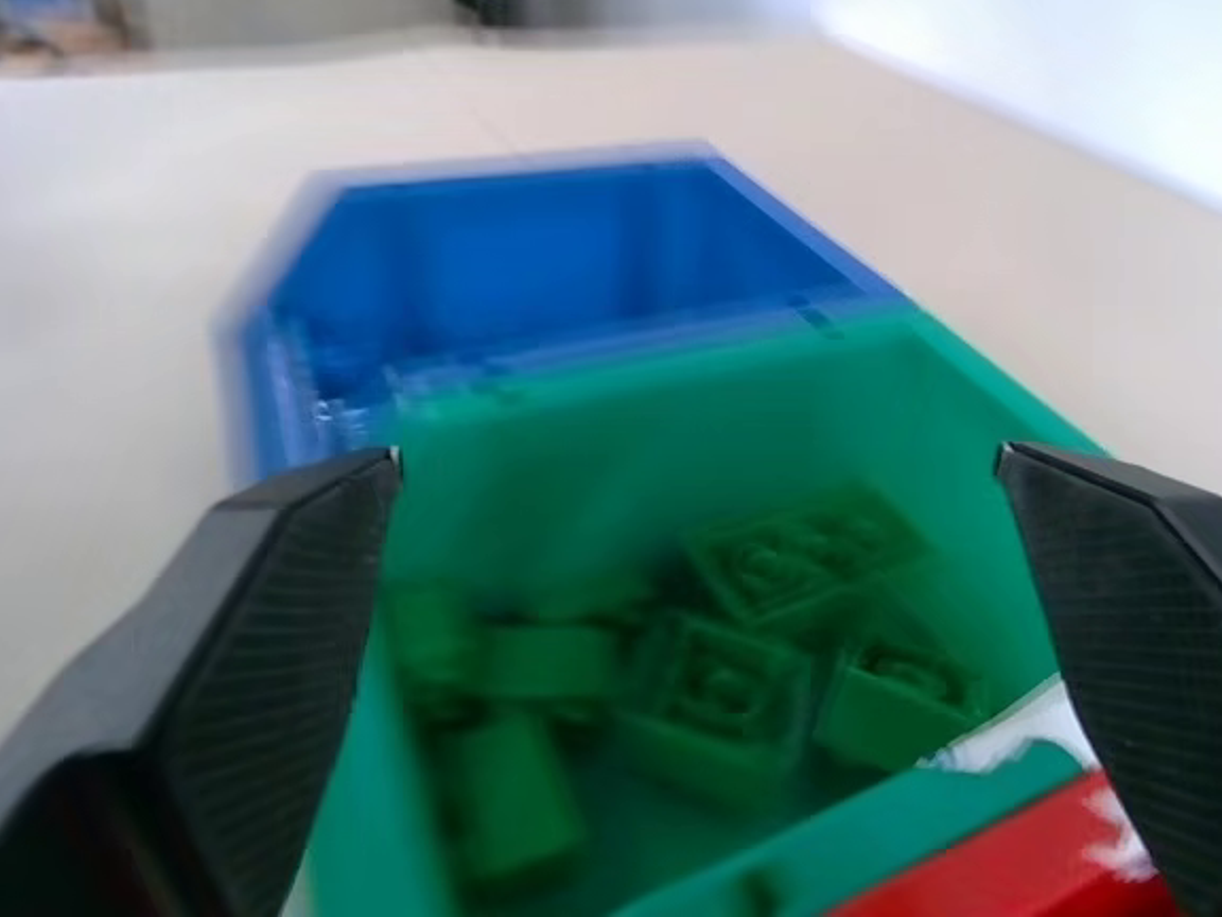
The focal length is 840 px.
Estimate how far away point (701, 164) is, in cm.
31.1
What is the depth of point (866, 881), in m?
0.12
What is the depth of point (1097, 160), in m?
0.59
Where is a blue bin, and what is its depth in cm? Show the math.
Pixel: (435, 285)
Edges: (241, 344), (776, 201)
Apparent size = sqrt((776 - 241)^2 + (344 - 201)^2) = 554 px
True size ≈ 17.6 cm
Distance from the camera = focal length * true size / apparent size = 840 * 17.6 / 554 = 26.7 cm
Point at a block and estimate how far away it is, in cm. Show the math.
Pixel: (713, 714)
Edges: (637, 685), (800, 740)
Apparent size = sqrt((800 - 637)^2 + (740 - 685)^2) = 172 px
True size ≈ 4.0 cm
Distance from the camera = focal length * true size / apparent size = 840 * 4.0 / 172 = 19.5 cm
